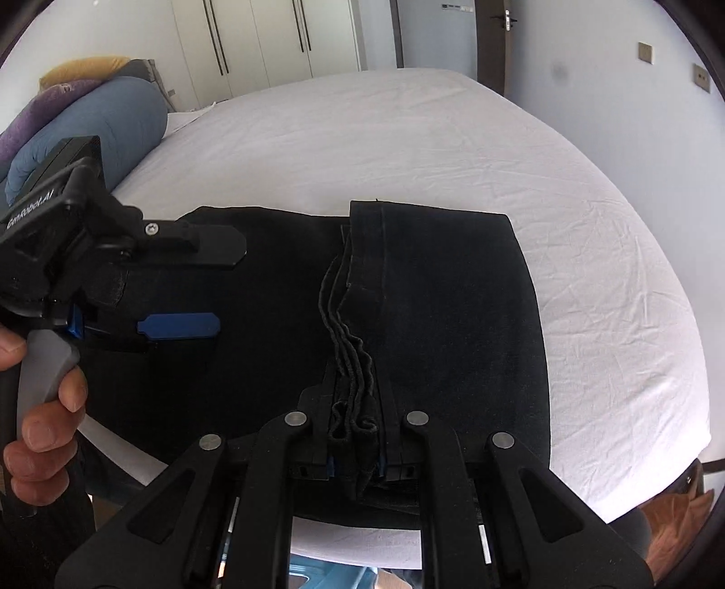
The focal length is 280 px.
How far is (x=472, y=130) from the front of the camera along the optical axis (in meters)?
0.31

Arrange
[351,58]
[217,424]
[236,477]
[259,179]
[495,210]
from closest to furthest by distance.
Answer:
[236,477] < [217,424] < [495,210] < [259,179] < [351,58]

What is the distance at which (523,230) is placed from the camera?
0.18m

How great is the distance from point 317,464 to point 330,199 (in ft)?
0.70

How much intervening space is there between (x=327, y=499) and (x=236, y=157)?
1.420ft

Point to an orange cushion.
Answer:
(675,520)

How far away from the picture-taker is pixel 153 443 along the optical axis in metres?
0.12

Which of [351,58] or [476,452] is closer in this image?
[476,452]

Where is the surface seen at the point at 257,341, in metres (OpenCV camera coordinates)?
(-0.054, 0.025, 0.142)

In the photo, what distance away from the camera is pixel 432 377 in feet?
0.37

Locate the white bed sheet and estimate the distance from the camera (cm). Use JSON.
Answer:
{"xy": [408, 135], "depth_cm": 31.3}

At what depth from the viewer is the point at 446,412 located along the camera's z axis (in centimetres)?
10.4

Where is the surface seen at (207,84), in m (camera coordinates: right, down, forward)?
(-1.488, -2.079, 1.850)

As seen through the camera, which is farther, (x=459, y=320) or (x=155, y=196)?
(x=155, y=196)

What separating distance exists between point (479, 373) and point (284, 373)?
9.1 cm

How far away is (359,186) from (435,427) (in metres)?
0.22

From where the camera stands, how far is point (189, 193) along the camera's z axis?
0.31 metres

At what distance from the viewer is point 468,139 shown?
0.29 meters

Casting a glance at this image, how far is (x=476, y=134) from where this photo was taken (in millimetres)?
301
